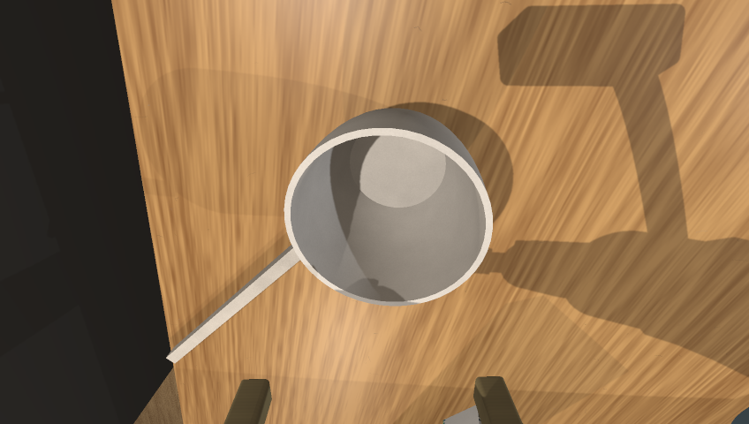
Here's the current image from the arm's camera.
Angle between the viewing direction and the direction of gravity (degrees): 31
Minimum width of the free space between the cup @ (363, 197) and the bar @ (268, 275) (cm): 2.6
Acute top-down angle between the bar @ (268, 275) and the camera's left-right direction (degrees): 45
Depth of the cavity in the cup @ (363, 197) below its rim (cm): 6.8
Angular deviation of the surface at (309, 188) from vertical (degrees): 5
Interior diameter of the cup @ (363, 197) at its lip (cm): 8.0
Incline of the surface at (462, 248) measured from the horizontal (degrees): 87
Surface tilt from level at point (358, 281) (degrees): 89
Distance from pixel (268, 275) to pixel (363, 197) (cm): 9.4
